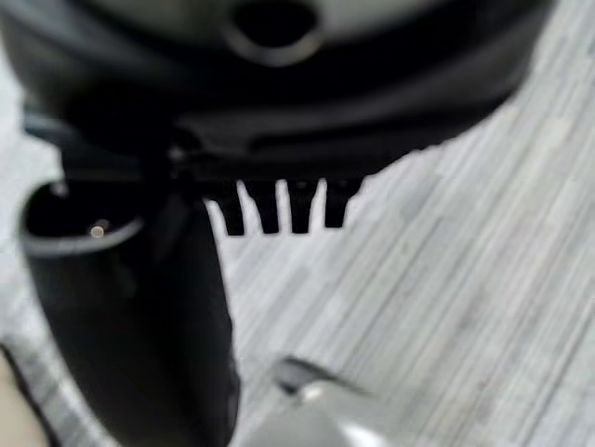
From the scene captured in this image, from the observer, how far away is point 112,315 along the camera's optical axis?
0.169 ft

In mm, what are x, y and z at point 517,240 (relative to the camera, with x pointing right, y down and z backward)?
(435, 15, -555)

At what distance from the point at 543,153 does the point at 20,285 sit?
47.94 inches

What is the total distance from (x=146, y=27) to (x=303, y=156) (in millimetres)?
35

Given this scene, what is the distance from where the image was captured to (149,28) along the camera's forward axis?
4.0cm

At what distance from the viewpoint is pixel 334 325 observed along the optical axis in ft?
1.919

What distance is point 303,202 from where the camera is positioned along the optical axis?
0.119 meters

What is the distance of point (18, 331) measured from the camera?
62.8cm

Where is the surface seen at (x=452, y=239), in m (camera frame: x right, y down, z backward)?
(0.321, 0.014, -0.581)

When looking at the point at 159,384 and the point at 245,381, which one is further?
the point at 245,381

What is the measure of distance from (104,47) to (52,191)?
1.27 inches

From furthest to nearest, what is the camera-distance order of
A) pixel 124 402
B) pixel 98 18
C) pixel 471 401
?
1. pixel 471 401
2. pixel 124 402
3. pixel 98 18

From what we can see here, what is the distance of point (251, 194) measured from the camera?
0.344ft

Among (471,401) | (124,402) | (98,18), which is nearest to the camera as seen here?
(98,18)

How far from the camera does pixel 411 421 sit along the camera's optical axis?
0.506m

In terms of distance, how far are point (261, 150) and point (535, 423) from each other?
0.669m

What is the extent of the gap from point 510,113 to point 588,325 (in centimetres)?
45.9

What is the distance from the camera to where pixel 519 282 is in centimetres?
53.4

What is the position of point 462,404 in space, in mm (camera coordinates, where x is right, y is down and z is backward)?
(294, 304, -497)

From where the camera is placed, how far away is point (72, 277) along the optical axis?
0.047 metres

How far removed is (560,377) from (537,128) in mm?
497

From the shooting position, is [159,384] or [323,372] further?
[323,372]
